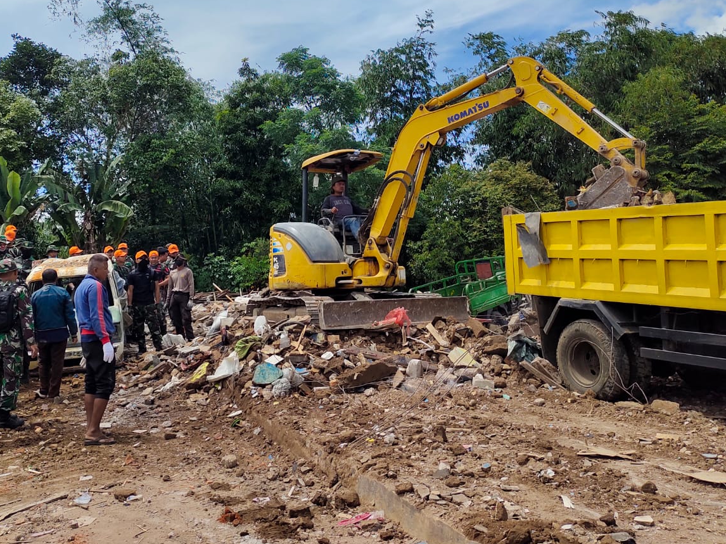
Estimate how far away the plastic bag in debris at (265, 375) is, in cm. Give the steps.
Edges: (253, 374), (283, 374)
Actual size ≈ 35.5 cm
Size in pixels = 283 − 253 = 30 px
Focal length ≈ 710 px
Depth = focal length × actual size / size in pixels = 710 × 35.5 / 30 = 840.2 cm
